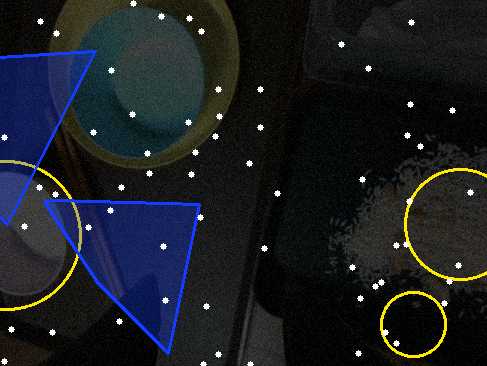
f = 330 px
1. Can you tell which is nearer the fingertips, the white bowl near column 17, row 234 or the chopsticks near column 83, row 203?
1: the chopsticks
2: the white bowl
1
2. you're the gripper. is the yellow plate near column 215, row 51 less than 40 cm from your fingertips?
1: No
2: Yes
2
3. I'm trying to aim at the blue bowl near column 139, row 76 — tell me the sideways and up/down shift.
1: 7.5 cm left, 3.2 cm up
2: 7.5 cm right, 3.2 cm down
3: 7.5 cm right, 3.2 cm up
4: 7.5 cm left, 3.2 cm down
1
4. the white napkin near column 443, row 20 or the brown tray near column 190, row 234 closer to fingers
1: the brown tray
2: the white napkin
1
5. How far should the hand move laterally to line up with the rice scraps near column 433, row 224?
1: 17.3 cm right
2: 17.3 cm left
1
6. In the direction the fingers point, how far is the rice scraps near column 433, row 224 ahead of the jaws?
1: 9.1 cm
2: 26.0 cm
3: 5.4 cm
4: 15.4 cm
4
